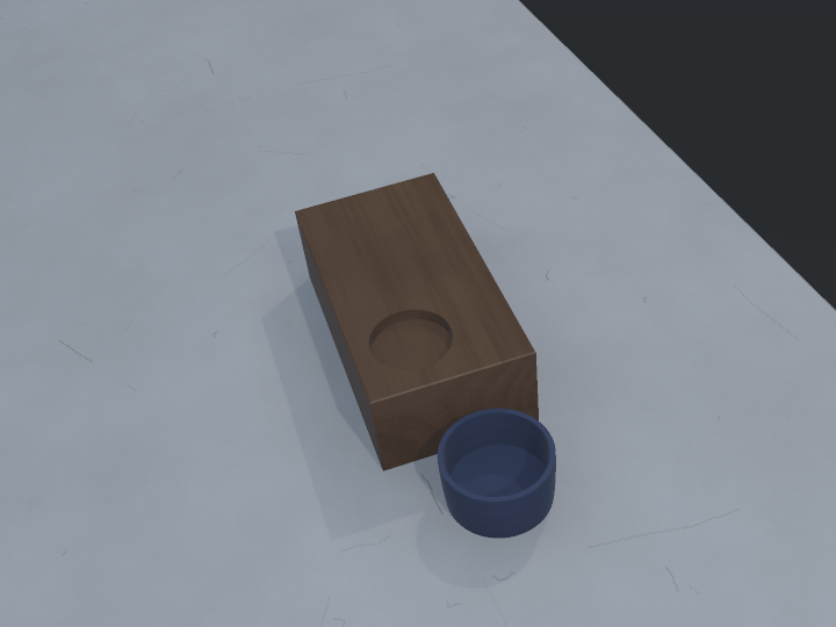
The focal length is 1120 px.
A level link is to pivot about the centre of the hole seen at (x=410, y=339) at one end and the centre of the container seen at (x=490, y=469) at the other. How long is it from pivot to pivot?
48 millimeters.
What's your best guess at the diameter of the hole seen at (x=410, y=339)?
29 millimeters.
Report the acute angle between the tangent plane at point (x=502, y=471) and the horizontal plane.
0°.
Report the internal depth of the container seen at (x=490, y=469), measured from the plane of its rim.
16 millimeters.
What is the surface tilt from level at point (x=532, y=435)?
89°.
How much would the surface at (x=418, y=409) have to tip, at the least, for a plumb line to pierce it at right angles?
90°.
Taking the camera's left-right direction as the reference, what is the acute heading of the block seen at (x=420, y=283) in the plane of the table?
72°.
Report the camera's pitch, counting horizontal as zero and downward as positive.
44°.
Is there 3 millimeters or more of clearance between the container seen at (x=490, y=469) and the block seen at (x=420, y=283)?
Yep.
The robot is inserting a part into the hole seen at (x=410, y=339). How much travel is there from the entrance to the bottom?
5 millimeters.
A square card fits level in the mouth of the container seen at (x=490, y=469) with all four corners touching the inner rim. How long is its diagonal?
35 millimeters.
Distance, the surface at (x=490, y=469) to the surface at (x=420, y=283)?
72 millimeters.
